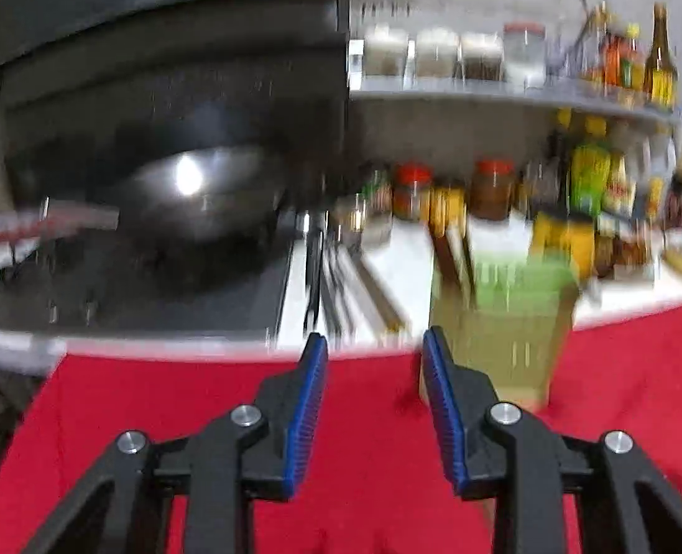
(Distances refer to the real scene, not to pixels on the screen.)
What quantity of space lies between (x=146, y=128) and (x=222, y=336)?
0.524 meters

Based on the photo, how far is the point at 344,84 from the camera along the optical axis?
681mm

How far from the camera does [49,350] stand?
1.465ft

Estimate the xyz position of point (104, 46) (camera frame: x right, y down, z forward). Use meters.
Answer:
(-0.513, -0.466, 0.581)

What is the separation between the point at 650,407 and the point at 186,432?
1.626 ft

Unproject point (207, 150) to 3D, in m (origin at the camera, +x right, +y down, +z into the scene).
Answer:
(-0.281, -0.257, 0.734)

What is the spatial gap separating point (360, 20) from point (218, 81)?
30.5 cm

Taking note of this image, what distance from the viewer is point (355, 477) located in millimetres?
302

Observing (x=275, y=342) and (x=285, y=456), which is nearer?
(x=285, y=456)

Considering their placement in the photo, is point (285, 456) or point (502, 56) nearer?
point (285, 456)

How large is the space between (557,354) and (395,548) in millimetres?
227

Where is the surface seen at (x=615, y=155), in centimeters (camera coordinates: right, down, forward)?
(63.6, -27.6, 69.0)

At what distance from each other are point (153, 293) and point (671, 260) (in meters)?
0.936

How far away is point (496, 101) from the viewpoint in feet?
2.300

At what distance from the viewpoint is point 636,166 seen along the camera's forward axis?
2.203 ft

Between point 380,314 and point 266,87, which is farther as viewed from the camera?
point 266,87

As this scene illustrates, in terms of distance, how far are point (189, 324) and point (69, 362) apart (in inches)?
7.40

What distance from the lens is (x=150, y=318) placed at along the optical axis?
1.646 feet

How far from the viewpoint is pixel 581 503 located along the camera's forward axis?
62mm

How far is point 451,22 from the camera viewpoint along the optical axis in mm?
621

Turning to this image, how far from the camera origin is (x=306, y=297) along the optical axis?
1.833 feet

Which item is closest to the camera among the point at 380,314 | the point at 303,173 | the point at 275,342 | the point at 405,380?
the point at 405,380

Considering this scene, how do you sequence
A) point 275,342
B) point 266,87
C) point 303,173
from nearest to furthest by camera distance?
point 275,342, point 266,87, point 303,173
